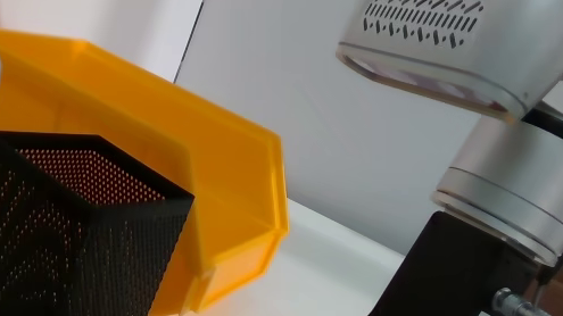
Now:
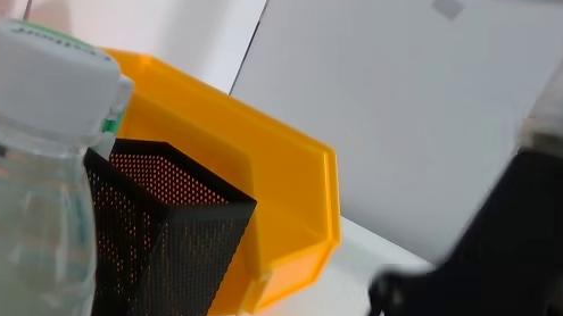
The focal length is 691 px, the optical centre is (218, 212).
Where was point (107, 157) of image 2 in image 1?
[32, 154]
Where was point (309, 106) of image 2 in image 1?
[257, 90]
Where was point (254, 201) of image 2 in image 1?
[191, 196]
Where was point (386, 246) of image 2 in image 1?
[339, 229]
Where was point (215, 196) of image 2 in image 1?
[151, 191]
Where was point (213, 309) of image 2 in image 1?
[153, 310]
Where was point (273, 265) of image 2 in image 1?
[216, 260]
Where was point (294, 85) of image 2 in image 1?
[240, 69]
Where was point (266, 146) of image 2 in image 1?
[209, 134]
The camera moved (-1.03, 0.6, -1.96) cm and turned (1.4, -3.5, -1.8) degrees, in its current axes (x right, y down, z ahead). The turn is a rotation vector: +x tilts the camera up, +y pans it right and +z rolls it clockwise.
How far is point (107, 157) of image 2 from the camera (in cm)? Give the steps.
Match in image 1: (32, 154)
Lens distortion: small
Corrected for the turn = (32, 154) rotated by (-1.4, 3.5, 1.8) degrees = (78, 167)
Parallax in x = 78 - 107 = -29 px
Pixels from centre = 78 - 218 = -140 px
Depth = (focal length * move right - pixels from centre * move ahead) / parallax = (691 * (-1.03) - (-140) * (-1.96)) / (-29) = (-711.73 - 274.4) / (-29) = -986.13 / (-29) = 34.0 cm
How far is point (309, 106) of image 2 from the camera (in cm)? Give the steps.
Match in image 1: (257, 90)
Lens distortion: small
Corrected for the turn = (257, 90) rotated by (-1.4, 3.5, 1.8) degrees = (303, 109)
Parallax in x = 303 - 309 = -6 px, too small to triangulate
Depth by eye: about 87.0 cm
